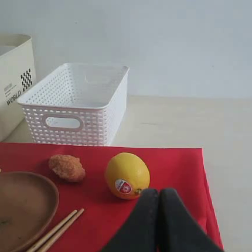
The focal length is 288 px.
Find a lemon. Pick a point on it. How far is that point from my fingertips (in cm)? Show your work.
Where the fingertips would meet: pixel (160, 209), depth ≈ 12.0 cm
Lemon: pixel (126, 176), depth ≈ 36.3 cm
Forward = object depth - fingertip depth = 36.3 - 12.0 = 24.3 cm
Right of the fingertips ≈ -3.9 cm
Down from the fingertips ≈ 2.6 cm
Distance = √(forward² + right² + down²) = √(24.3² + (-3.9)² + 2.6²) = 24.7 cm
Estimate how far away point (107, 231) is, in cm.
34.1
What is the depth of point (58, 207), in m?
0.372
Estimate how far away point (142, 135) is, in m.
0.540
